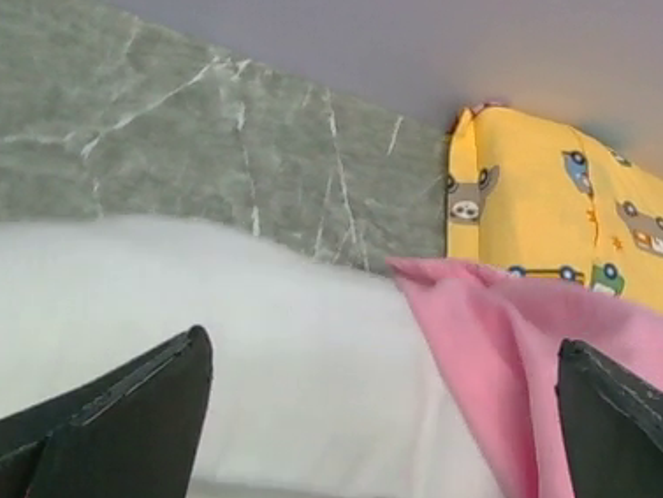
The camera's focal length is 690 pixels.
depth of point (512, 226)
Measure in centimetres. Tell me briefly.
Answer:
Measured from the camera, point (512, 226) is 66.7 centimetres away.
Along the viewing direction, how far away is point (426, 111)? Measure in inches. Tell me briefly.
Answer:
Relative to the camera, point (426, 111) sits at a depth of 29.9 inches.
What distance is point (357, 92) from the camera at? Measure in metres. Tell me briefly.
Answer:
From the viewpoint of this photo, point (357, 92) is 0.732 metres away.
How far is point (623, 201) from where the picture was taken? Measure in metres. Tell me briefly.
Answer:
Looking through the camera, point (623, 201) is about 0.728 metres away.
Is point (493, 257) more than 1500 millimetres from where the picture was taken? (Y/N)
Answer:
N
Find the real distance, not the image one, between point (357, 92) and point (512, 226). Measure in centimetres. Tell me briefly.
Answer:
Between point (357, 92) and point (512, 226), the distance is 21.7 centimetres.
